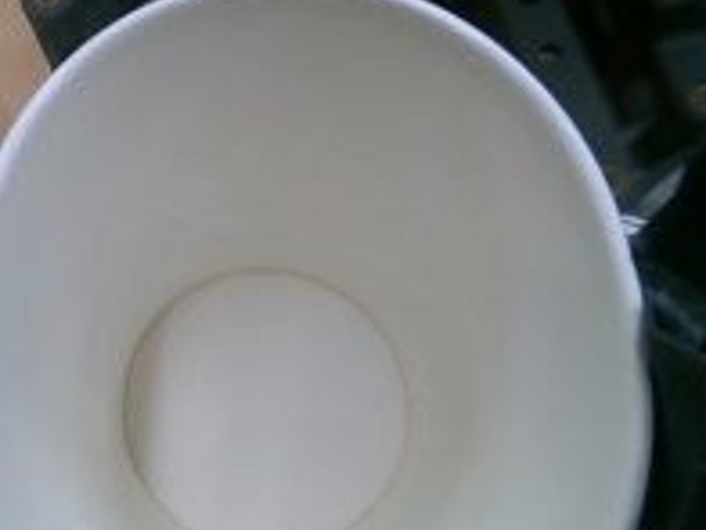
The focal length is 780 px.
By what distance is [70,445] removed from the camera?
94 millimetres

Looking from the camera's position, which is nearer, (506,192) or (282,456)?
(506,192)

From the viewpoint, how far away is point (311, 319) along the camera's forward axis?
135 mm

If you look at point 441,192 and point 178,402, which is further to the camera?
point 178,402

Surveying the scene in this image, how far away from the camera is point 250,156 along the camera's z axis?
106mm

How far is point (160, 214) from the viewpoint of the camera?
10.7 cm

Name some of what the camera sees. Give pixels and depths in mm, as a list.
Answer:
- cup (289,358): 133 mm

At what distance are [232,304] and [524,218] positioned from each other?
0.057 metres

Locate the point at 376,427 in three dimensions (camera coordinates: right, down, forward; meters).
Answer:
(0.003, 0.026, 0.130)

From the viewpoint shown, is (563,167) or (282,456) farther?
(282,456)

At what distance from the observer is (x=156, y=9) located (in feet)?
0.269

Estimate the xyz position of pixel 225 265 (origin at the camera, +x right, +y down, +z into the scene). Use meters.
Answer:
(-0.022, 0.000, 0.131)

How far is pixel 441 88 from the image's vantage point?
93mm

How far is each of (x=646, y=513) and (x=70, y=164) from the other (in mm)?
72

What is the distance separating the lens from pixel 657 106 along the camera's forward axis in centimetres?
13.9

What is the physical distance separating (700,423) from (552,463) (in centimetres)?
1.8

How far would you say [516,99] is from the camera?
90mm
